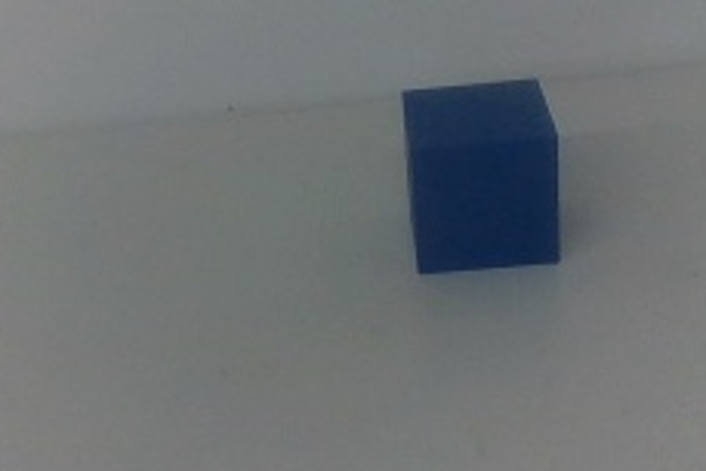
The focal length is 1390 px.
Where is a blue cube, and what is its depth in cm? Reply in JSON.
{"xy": [476, 127], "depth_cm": 49.2}
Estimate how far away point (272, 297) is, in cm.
51.7
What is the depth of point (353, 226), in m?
0.556
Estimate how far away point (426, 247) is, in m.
0.511
